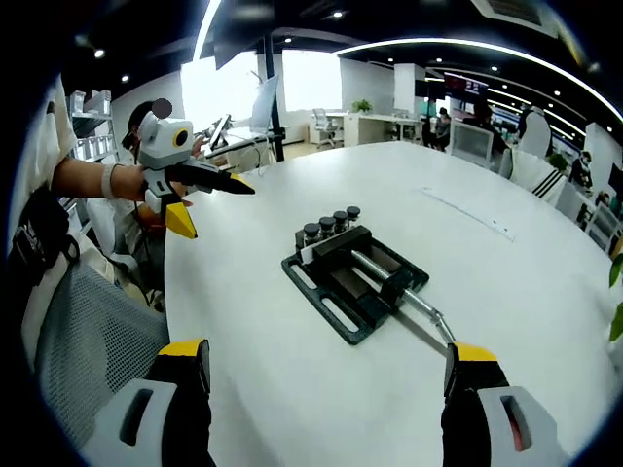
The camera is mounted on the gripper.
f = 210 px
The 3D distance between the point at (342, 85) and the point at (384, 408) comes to 4.98m.
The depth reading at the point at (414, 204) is 0.38m.
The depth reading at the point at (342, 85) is 3.48m.
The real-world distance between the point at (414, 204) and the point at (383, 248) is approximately 0.18m.
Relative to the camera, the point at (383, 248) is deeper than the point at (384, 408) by 0.14m.
